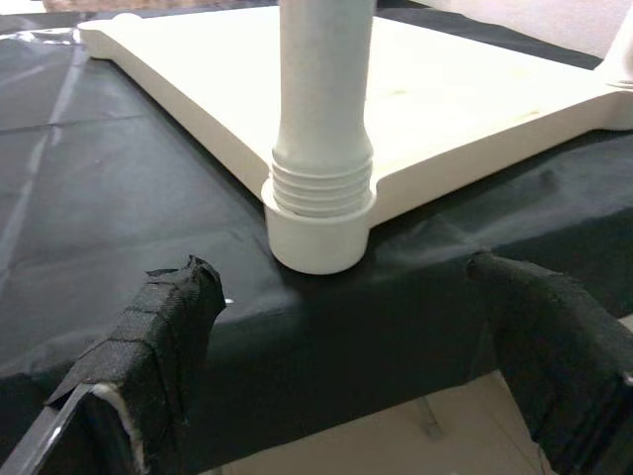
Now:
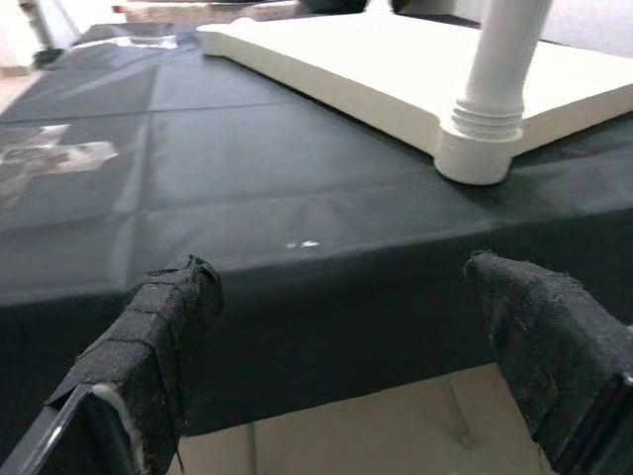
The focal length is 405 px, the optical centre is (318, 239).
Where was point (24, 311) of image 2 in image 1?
out of view
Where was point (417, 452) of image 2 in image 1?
[387, 449]
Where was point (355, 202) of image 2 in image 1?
hidden
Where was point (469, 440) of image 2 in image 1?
[436, 431]
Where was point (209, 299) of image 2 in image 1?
on the gripper
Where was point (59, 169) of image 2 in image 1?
out of view
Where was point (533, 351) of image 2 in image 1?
on the gripper
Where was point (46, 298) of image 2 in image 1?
out of view
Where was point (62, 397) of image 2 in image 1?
on the gripper
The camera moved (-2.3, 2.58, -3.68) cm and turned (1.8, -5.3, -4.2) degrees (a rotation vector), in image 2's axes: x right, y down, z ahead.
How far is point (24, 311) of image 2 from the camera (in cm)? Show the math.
Same point in image 1: out of view, so can't triangulate
Estimated depth ≈ 19.4 cm
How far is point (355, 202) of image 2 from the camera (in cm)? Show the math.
Same point in image 1: hidden, so can't triangulate
Estimated depth ≈ 27.4 cm
